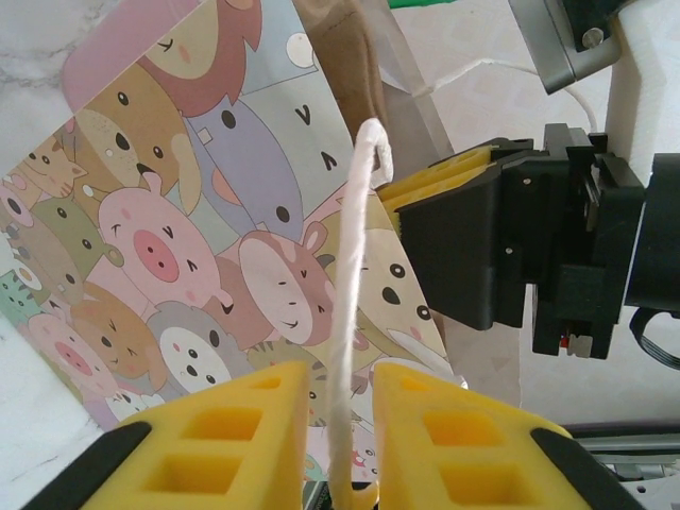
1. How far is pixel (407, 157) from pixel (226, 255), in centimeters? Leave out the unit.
10.2
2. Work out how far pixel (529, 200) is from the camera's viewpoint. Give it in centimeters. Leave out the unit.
13.5
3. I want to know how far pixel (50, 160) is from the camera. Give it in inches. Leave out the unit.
6.8
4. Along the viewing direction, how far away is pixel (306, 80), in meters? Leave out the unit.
0.117
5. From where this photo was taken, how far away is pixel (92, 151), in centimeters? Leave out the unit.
16.2
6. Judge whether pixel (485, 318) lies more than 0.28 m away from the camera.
No
